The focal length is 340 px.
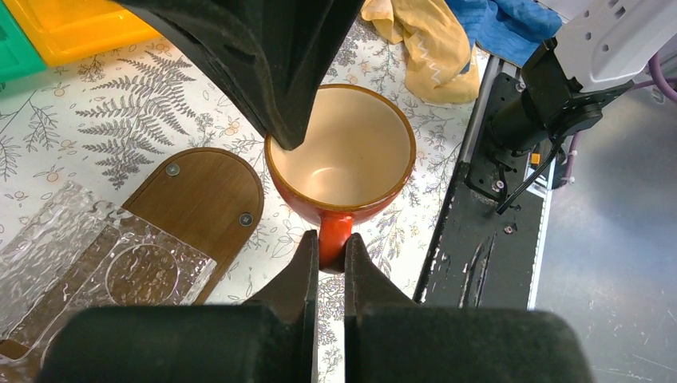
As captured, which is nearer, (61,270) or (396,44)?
(61,270)

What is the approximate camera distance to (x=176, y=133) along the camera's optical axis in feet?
1.118

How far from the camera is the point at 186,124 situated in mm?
346

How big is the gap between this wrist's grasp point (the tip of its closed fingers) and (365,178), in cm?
3.7

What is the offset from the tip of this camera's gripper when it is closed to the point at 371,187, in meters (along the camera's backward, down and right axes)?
(-0.016, -0.023, 0.017)

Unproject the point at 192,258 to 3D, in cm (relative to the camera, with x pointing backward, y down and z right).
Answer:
(-20.5, 3.8, -8.9)

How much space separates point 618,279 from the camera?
0.422m

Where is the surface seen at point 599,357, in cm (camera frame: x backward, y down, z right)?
(-37.7, 18.0, 28.9)

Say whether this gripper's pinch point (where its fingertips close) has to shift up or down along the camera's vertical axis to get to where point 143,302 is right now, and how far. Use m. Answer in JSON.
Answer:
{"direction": "down", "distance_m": 0.042}

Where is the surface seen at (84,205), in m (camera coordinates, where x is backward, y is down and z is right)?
(-0.199, 0.006, -0.150)

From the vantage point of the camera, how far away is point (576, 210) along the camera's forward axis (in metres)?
0.443

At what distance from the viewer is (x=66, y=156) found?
12.05 inches

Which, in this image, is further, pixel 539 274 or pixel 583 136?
pixel 583 136

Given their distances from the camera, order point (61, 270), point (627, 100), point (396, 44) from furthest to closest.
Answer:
point (627, 100) → point (396, 44) → point (61, 270)

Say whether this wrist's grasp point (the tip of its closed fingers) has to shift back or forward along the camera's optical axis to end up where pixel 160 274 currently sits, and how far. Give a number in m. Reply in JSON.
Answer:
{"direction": "forward", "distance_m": 0.049}

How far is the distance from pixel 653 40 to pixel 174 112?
1.376 feet

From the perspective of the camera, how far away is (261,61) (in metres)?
0.093

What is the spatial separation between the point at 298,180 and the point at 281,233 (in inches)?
6.98

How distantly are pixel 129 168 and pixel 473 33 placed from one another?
457 millimetres

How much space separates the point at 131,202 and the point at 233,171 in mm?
87

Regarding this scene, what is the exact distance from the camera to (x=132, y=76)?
34.9 cm

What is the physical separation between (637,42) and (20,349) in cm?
44.2

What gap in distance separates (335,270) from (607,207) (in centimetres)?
49.3

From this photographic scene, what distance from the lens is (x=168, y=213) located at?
287 millimetres

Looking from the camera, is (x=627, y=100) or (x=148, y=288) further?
(x=627, y=100)

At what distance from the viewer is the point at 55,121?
314 millimetres

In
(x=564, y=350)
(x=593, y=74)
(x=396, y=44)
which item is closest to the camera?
(x=564, y=350)
